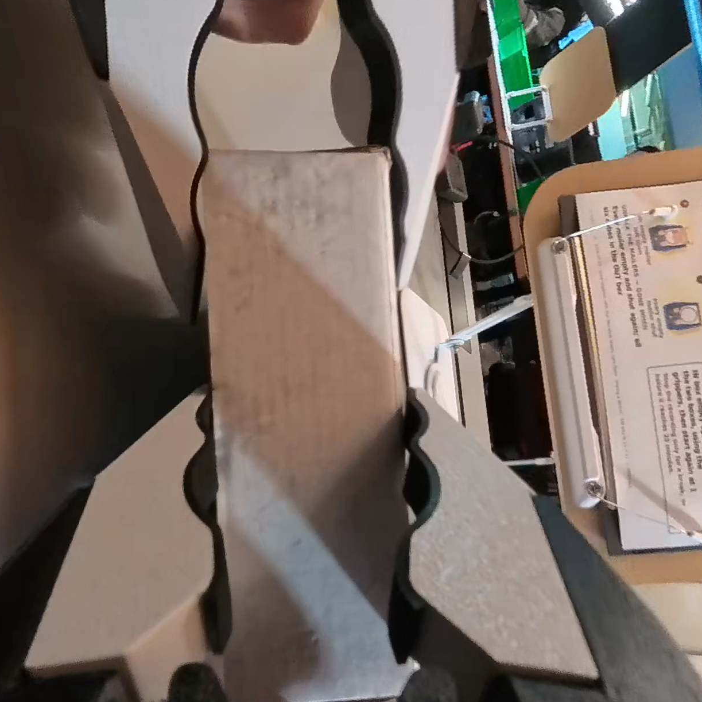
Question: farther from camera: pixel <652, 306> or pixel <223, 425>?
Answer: Pixel <652, 306>

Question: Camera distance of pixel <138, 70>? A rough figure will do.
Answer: ~5 inches

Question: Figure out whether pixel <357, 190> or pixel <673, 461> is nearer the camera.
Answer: Pixel <357, 190>

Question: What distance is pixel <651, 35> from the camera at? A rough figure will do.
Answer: ~72 inches

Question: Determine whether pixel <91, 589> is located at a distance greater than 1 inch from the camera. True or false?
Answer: True

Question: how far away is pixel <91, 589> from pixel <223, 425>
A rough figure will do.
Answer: ~2 inches

